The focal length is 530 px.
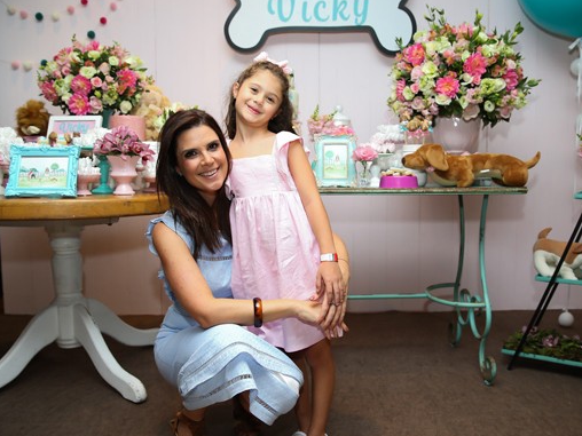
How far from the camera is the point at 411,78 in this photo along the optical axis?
2.40 metres

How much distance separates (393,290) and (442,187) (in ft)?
3.62

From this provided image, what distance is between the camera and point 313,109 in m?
3.14

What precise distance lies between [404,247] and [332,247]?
1.81 metres

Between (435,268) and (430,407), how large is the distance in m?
1.36

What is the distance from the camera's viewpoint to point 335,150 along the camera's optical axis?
93.4 inches

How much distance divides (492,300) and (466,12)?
68.4 inches

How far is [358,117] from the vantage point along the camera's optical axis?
3167mm

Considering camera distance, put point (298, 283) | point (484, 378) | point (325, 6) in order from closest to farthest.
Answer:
point (298, 283)
point (484, 378)
point (325, 6)

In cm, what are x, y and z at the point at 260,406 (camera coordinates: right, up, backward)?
(-8, -49, -137)

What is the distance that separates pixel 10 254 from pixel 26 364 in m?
1.24

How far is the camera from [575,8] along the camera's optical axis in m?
2.73

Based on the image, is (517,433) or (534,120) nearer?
(517,433)

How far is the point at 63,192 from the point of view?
6.21 feet

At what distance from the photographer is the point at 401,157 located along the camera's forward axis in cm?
250

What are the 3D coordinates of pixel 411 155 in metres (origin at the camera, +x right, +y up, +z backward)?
(0.53, 0.28, -2.33)

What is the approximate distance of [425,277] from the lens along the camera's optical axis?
3.27 meters

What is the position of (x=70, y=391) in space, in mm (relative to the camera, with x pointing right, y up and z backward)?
(-914, -722, -2146)

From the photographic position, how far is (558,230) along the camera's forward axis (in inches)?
130

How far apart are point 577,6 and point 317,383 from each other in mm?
2358

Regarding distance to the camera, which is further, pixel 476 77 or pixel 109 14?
pixel 109 14

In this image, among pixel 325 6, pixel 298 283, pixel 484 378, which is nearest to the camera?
pixel 298 283

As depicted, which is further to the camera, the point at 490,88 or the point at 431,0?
the point at 431,0
